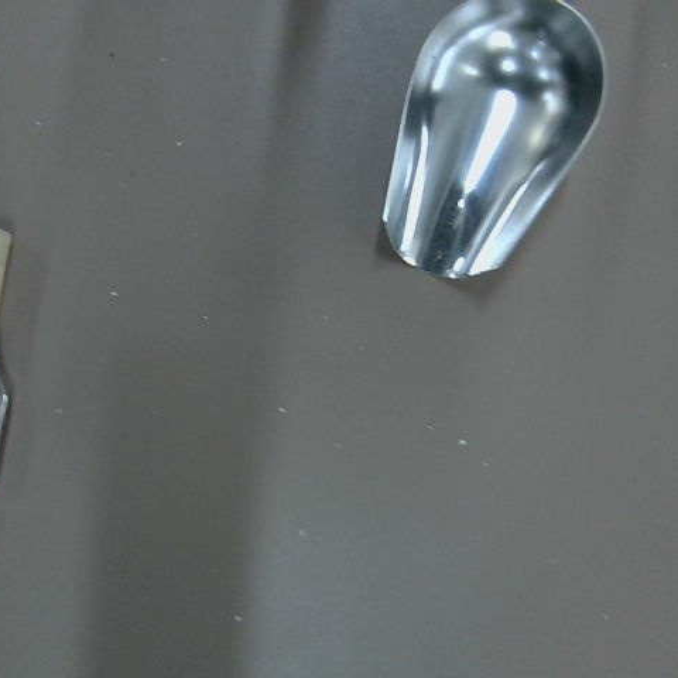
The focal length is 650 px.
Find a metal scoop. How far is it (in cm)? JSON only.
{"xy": [504, 99], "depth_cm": 35.6}
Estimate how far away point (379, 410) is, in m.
0.370
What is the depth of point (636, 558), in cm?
35.9
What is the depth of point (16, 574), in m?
0.373
